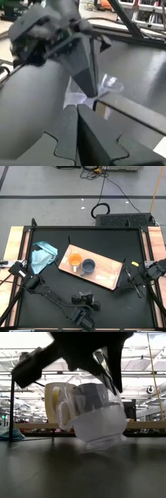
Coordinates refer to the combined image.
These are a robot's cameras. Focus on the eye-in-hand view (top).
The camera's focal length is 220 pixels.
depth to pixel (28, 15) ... 23.2 centimeters
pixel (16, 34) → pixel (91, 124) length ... 18.2 centimeters
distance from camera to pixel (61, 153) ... 6.1 centimeters
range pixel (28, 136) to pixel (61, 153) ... 27.5 centimeters
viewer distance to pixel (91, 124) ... 8.3 centimeters
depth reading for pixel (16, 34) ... 23.5 centimeters
